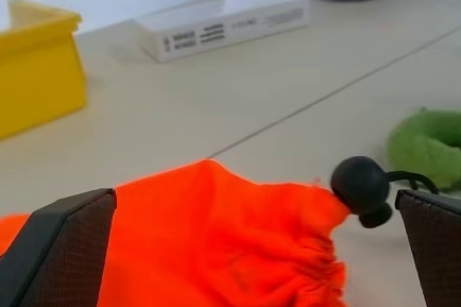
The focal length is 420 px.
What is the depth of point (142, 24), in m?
0.456
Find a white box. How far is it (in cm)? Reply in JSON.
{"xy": [203, 27], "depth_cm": 44.4}
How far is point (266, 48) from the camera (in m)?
0.446
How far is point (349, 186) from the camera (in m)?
0.113
